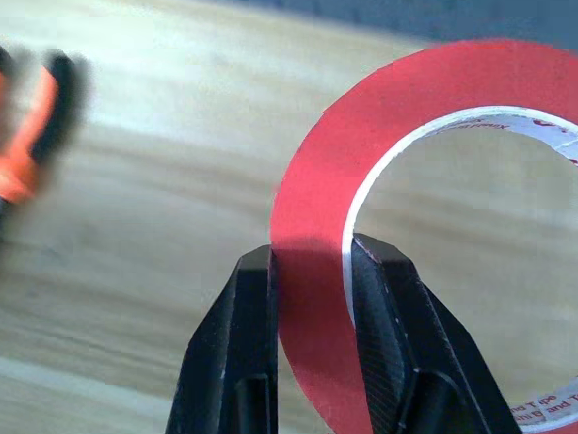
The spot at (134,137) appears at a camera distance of 22.7 centimeters.
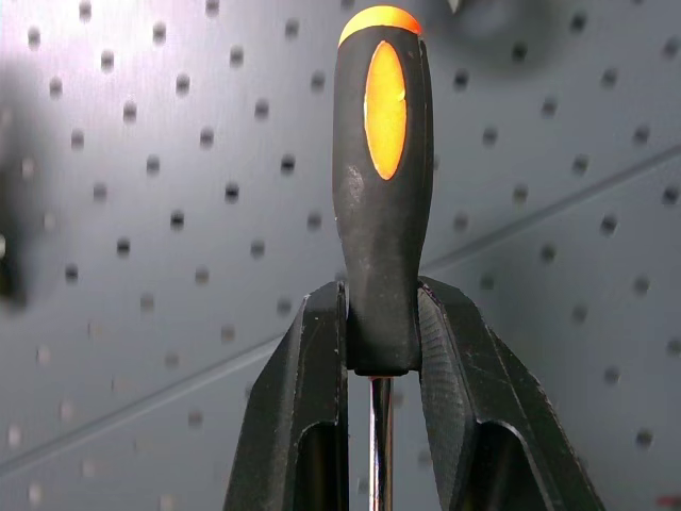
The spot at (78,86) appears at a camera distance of 20.2 centimeters.
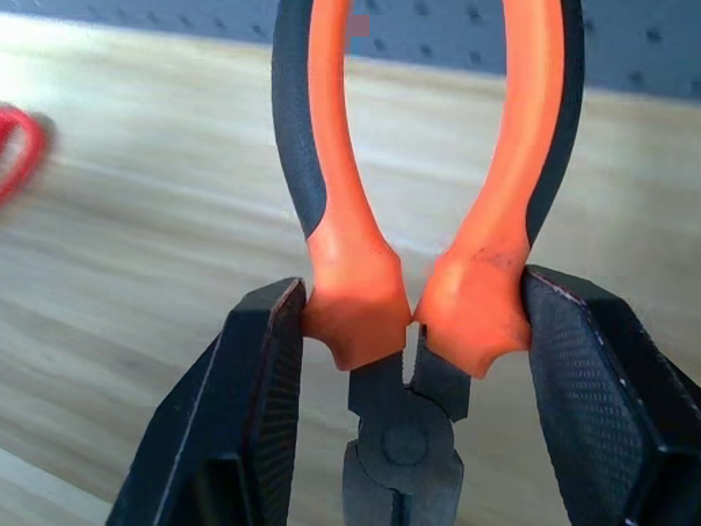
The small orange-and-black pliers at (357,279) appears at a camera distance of 8.9 centimeters.
